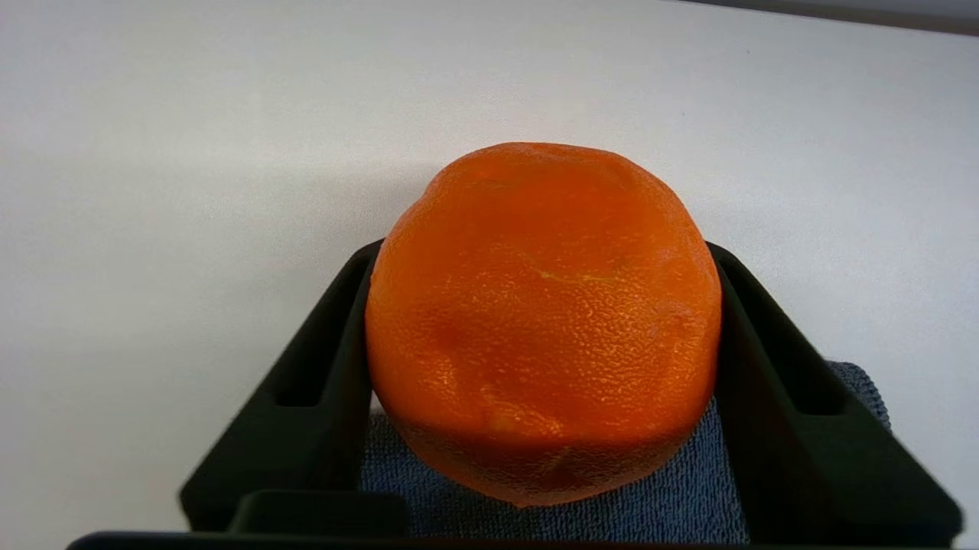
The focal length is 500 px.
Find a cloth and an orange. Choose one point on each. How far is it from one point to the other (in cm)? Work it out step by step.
Cloth: pixel (678, 506), depth: about 14.3 cm
Orange: pixel (541, 321), depth: about 7.7 cm
Offset across the image: about 7.6 cm
Depth offset = 14.3 - 7.7 = 6.6 cm
Straight-line distance = sqrt(offset across the image^2 + depth offset^2) = sqrt(7.6^2 + 6.6^2) = 10.1 cm
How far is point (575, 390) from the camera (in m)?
0.077
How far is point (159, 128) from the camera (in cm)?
15.0
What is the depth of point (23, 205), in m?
0.146
